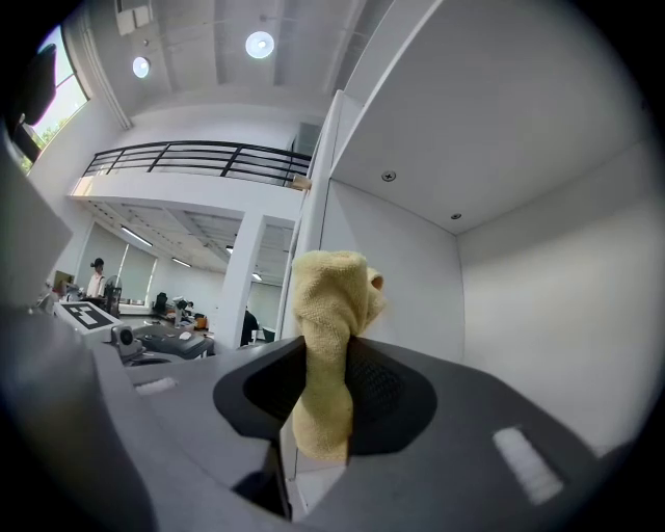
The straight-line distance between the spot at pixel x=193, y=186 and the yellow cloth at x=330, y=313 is 2.342 meters.
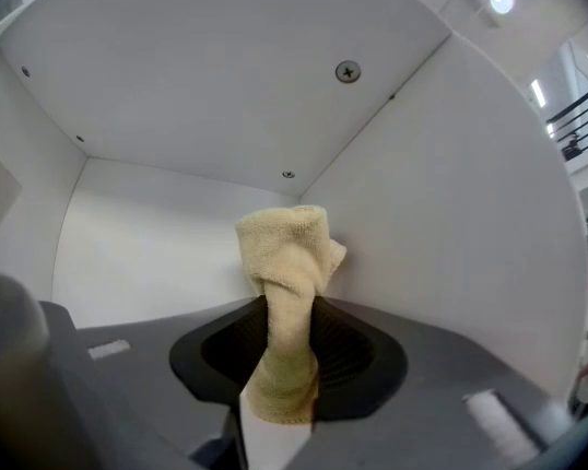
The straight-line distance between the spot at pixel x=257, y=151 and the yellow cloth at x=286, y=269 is 0.121 meters.
